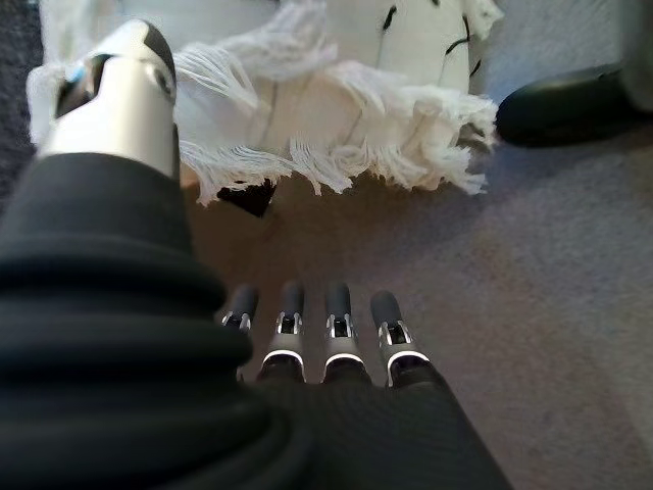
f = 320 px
What's the camera's distance to the point at (551, 146)? Tell me briefly. -> Depth: 32.6 cm.
So how far is the point at (62, 55) from the point at (641, 112)? Tell me briefly. -> Around 43.5 cm, point to point.
camera to the point at (57, 67) distance pls
Tell me briefly. -> 16.4 cm or so.
Seen from the camera, which is farther off, the point at (228, 160) or the point at (463, 174)? Tell me briefly. -> The farther one is the point at (463, 174).
The point at (62, 55) is how far from the camera? Tell me briefly. -> It's about 16.3 cm away.
